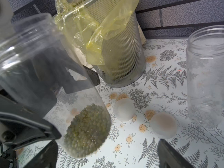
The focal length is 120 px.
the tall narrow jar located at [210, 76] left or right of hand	right
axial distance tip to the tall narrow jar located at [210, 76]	9 centimeters
